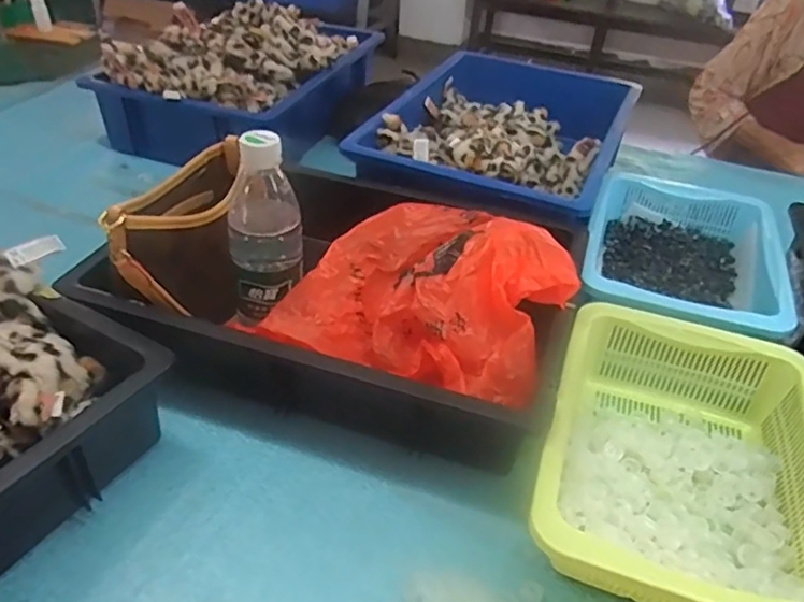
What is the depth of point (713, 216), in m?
0.714
